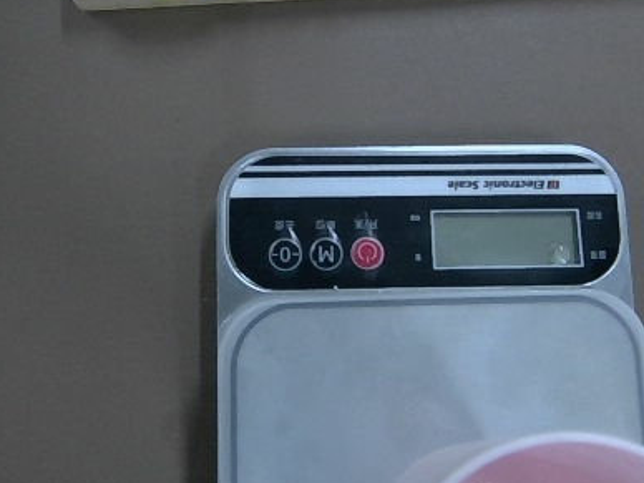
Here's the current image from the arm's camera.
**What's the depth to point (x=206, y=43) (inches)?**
11.8 inches.

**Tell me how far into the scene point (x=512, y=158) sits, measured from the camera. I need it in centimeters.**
27.9 centimeters.

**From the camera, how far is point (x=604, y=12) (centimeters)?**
It's roughly 30.9 centimeters from the lens.

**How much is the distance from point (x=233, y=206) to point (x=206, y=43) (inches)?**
About 2.8 inches apart.

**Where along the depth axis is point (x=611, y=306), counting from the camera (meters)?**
Point (x=611, y=306) sits about 0.259 meters away.

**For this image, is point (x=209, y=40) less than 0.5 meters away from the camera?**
Yes.

